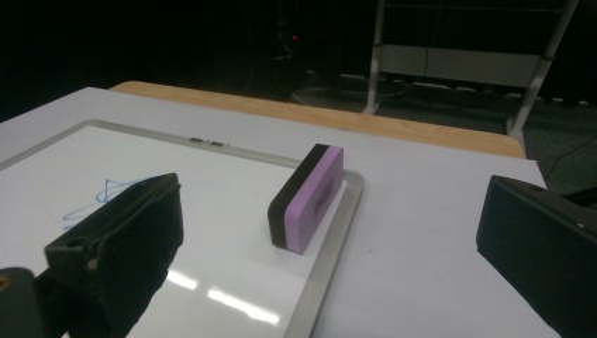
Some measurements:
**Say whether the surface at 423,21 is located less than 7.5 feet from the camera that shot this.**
yep

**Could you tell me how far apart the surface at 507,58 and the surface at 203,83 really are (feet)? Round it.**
5

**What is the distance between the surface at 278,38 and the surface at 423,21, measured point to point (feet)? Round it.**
3

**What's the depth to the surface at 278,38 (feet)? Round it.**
6

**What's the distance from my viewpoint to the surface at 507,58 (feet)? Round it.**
5

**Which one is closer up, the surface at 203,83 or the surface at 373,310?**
surface at 373,310

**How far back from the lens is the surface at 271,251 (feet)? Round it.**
1

